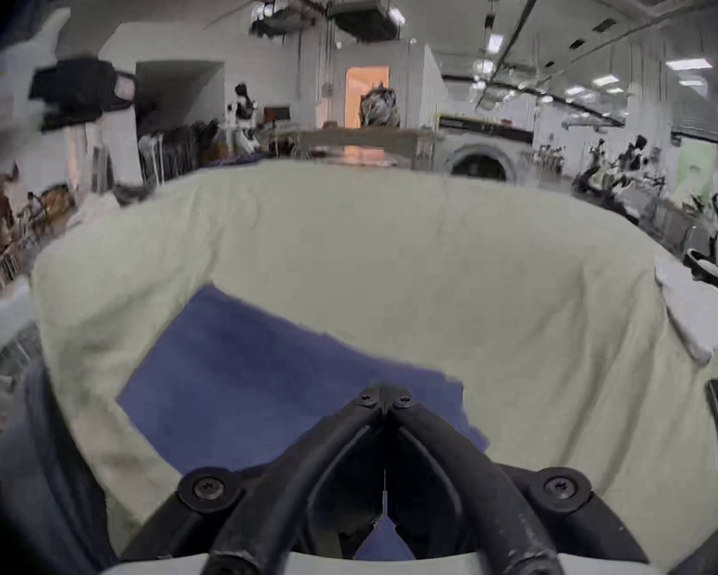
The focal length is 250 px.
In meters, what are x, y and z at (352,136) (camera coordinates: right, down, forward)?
(-0.053, -0.843, 1.257)

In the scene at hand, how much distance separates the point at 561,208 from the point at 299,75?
6701mm

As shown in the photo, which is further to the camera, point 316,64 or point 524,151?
point 316,64

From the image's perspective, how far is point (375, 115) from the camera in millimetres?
1259

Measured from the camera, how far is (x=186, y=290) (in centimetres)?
28.3

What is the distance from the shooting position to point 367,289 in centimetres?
28.6

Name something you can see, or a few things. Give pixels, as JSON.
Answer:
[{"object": "blue shirt", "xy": [253, 375]}]

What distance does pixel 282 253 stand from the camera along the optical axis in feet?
1.15

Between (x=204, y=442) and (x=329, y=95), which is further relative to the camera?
(x=329, y=95)

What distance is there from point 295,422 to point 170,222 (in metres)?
0.53

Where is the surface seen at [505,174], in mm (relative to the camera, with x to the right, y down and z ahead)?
(861, -672, 1237)

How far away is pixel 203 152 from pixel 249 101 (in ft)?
4.94

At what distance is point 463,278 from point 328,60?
7.16 meters

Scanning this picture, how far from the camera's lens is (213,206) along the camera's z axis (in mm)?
520

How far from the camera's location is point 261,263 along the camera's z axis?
331mm

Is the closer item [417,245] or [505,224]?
[417,245]

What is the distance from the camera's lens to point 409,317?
248 mm

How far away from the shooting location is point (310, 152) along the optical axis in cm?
156.5
